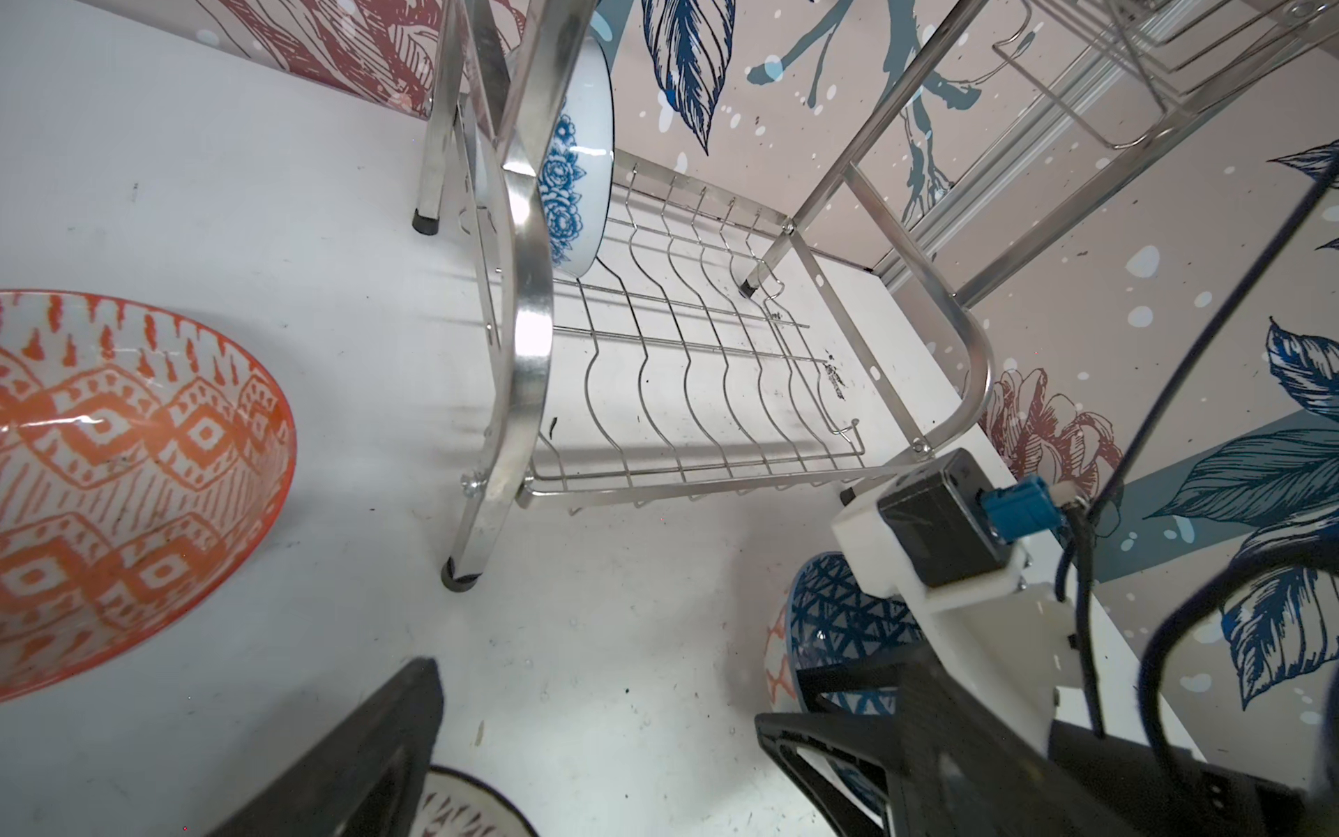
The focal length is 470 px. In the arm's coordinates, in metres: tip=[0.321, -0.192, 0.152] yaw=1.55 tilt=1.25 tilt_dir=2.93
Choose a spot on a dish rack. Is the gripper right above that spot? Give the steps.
Dish rack: at (681, 309)
Going straight down, the gripper lands at: (485, 772)
Offset right in the image ≈ 0.094 m
Offset up in the image ≈ 0.321 m
Image right, in the arm's axes = (cos(yaw), sin(yaw)) = (cos(1.55), sin(1.55)) = (0.021, 1.000)
Image up, in the arm's axes = (-sin(yaw), cos(yaw)) = (-1.000, 0.021)
Move = offset right × image right + offset up × image up = 0.094 × (0.021, 1.000) + 0.321 × (-1.000, 0.021) = (-0.319, 0.101) m
Target = tip + move = (0.321, -0.192) + (-0.319, 0.101) = (0.002, -0.091) m
Length of the move = √((-0.319)² + 0.101²) = 0.335 m
Lined up (within 0.02 m)? 0.335 ≥ 0.02, so no
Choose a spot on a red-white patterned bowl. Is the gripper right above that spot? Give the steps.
Red-white patterned bowl: at (146, 420)
Going straight down, the gripper lands at: (485, 772)
Offset right in the image ≈ -0.152 m
Offset up in the image ≈ 0.092 m
Image right, in the arm's axes = (cos(yaw), sin(yaw)) = (cos(1.55), sin(1.55)) = (0.021, 1.000)
Image up, in the arm's axes = (-sin(yaw), cos(yaw)) = (-1.000, 0.021)
Move = offset right × image right + offset up × image up = -0.152 × (0.021, 1.000) + 0.092 × (-1.000, 0.021) = (-0.095, -0.150) m
Target = tip + move = (0.321, -0.192) + (-0.095, -0.150) = (0.226, -0.342) m
Length of the move = √((-0.095)² + (-0.150)²) = 0.178 m
Lined up (within 0.02 m)? 0.178 ≥ 0.02, so no
